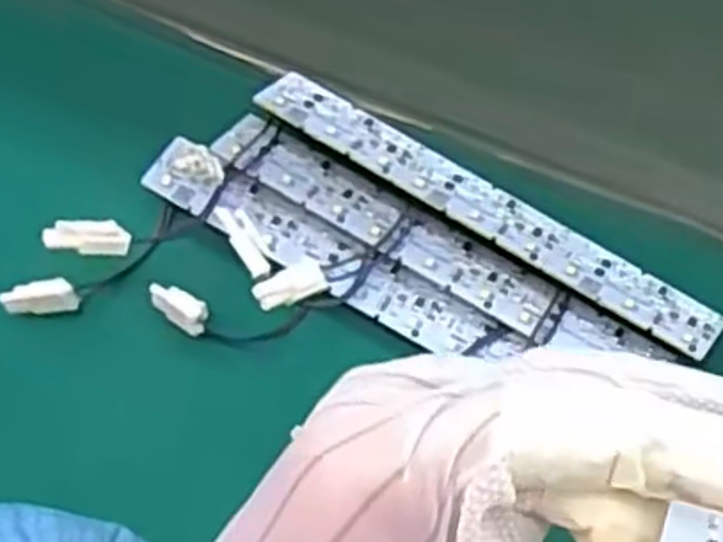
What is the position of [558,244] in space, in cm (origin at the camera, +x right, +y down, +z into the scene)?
(7.1, -1.0, 35.5)

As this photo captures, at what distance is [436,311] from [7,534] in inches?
6.28

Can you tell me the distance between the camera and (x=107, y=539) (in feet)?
0.903

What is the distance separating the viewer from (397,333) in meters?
0.365

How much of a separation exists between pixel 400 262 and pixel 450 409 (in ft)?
0.670

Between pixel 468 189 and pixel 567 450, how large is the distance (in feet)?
0.722

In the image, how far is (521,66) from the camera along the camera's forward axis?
0.531 m

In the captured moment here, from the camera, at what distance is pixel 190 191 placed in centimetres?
40.1

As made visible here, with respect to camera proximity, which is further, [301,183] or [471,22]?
[471,22]

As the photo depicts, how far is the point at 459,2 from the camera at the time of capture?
20.64 inches

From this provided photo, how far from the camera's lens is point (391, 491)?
0.163 meters

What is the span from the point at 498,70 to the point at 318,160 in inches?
6.91

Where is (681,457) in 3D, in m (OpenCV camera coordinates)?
(0.052, 0.030, 0.155)

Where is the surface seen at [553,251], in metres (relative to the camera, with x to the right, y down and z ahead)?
(0.068, -0.007, 0.352)

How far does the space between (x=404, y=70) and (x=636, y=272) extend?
21.5cm

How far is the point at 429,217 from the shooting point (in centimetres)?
37.4

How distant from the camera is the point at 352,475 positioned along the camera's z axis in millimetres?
165

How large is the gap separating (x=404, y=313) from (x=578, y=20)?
243 mm

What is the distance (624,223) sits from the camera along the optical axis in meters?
0.368
